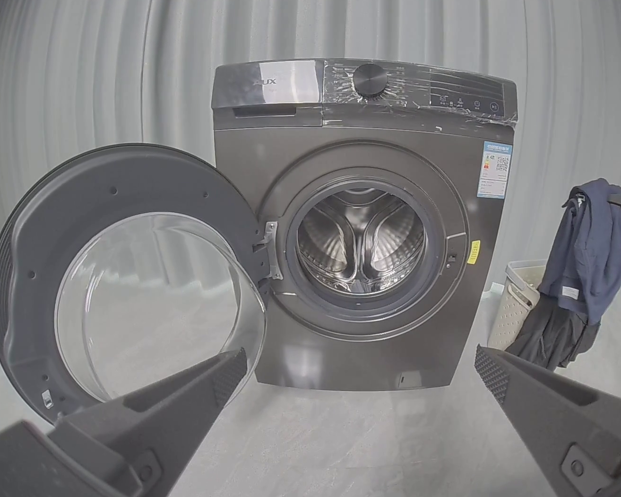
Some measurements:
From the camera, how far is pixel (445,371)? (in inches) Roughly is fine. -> 24in or so.
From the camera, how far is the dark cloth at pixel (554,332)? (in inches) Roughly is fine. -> 17in or so.
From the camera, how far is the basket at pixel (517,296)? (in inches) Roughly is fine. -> 22in or so.
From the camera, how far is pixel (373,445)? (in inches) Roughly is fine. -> 21in or so.
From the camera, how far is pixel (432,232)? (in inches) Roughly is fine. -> 18in or so.
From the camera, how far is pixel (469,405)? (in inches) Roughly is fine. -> 22in or so.
